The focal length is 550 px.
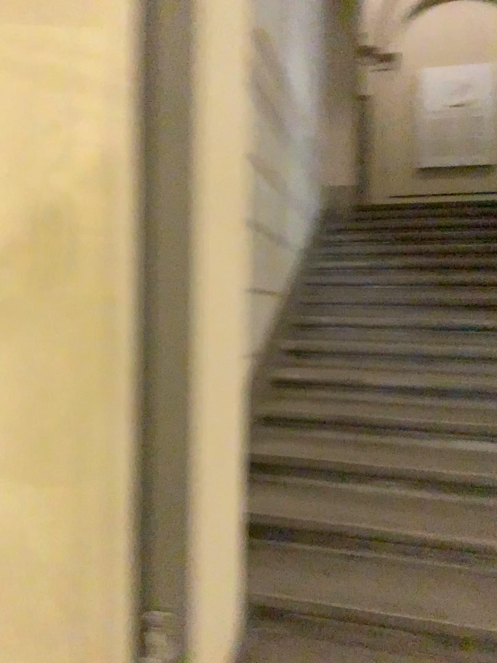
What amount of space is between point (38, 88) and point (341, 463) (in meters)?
1.99

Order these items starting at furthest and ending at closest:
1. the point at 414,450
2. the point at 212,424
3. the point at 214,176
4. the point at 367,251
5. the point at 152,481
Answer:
the point at 367,251, the point at 414,450, the point at 212,424, the point at 214,176, the point at 152,481

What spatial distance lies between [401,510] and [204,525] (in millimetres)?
1069

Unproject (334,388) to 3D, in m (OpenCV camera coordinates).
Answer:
(0.44, 0.31, 2.88)

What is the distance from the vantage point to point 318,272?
437cm

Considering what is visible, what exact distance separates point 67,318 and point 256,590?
55.9 inches

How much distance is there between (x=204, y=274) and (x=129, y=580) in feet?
1.98

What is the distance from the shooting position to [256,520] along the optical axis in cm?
217

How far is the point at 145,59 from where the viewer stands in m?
0.77

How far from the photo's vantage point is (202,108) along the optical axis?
1114 millimetres

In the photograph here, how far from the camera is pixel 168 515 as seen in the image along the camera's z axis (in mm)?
776

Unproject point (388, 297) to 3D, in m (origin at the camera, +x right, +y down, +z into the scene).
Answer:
(0.95, -0.22, 3.82)

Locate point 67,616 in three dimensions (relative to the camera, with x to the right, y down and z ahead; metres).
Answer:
(-0.34, 0.54, 1.04)

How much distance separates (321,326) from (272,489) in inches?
56.8

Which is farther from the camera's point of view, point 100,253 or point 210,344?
point 210,344

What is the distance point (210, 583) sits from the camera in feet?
4.54

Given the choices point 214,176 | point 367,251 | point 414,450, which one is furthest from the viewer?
point 367,251

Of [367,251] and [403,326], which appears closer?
[403,326]

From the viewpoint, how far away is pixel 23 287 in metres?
0.73

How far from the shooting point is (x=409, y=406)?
2.68 m

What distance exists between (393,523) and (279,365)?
1218mm

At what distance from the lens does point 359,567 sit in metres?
1.93

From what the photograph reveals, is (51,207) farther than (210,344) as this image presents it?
No
